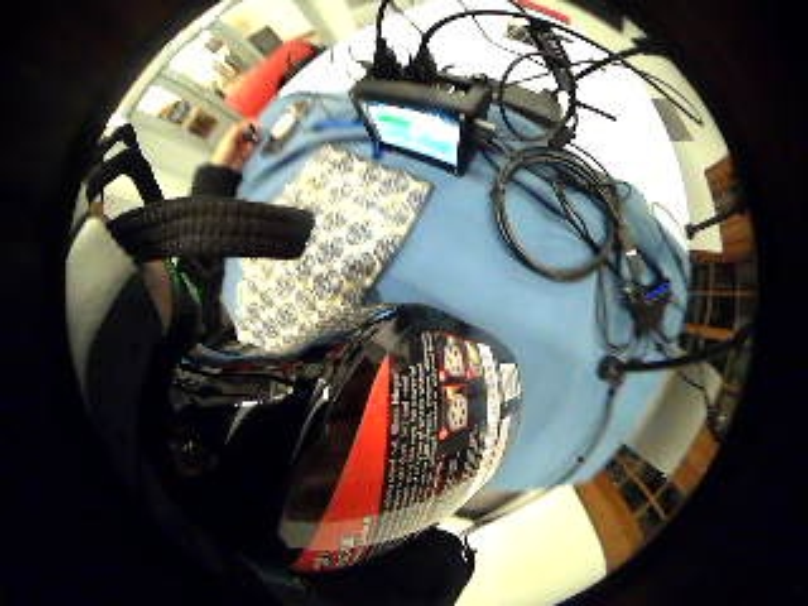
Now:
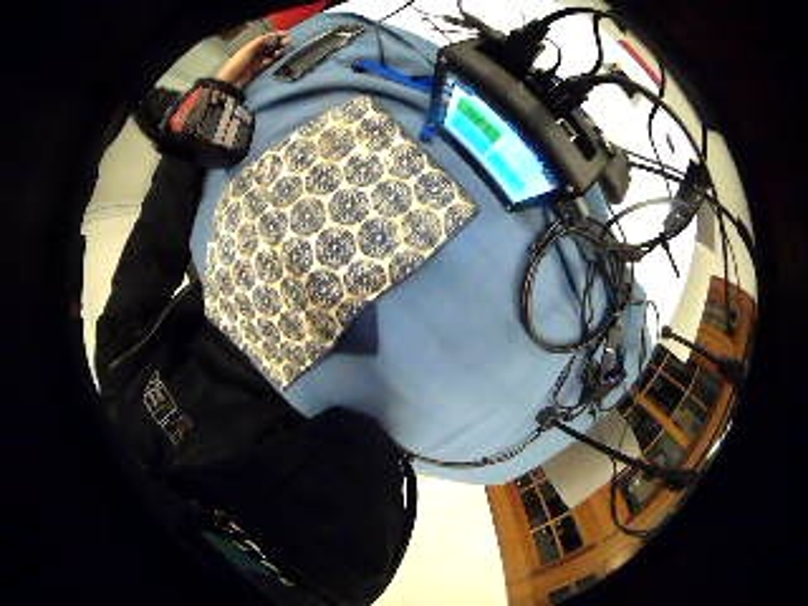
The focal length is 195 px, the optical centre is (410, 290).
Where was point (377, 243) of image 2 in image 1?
[360, 236]
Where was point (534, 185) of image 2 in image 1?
[448, 135]
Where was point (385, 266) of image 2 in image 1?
[371, 251]
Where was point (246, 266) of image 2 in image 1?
[268, 290]
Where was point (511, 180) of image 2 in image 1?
[438, 145]
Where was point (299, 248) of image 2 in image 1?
[304, 261]
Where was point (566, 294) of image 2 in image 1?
[549, 218]
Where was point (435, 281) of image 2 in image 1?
[417, 249]
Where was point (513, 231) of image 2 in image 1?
[472, 187]
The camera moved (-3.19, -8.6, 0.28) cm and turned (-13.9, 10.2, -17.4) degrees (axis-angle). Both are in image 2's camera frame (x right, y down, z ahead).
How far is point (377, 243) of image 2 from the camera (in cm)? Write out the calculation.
Same point in image 1: (360, 236)
Lens distortion: small
Corrected for the turn = (360, 236) rotated by (13.9, -10.2, 17.4) degrees = (343, 154)
Shift in y = 154 − 243 = -89 px
Pixels from centre = 154 − 290 = -136 px
Depth = (focal length × move down − pixels from centre × move ahead) / shift = (195 × (-8.6) − (-136) × 0.28) / (-89) = (-1677 − (-38.08)) / (-89) = -1638.92 / (-89) = 18.4 cm
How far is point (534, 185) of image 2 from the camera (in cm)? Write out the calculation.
Same point in image 1: (448, 135)
Lens distortion: too large to triangulate
Depth ≈ 11.7 cm
